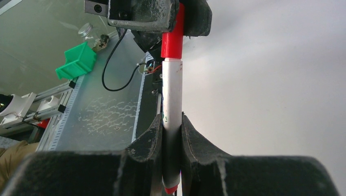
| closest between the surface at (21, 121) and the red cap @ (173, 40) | red cap @ (173, 40) |
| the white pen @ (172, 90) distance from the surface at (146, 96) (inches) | 16.9 |
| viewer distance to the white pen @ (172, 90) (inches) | 4.3 |
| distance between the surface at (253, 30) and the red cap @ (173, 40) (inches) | 18.2 |
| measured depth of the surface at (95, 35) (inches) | 32.2 |
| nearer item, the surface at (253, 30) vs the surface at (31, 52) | surface at (253, 30) |
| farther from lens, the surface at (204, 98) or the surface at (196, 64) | surface at (196, 64) |
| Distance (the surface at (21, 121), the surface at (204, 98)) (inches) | 33.7 |
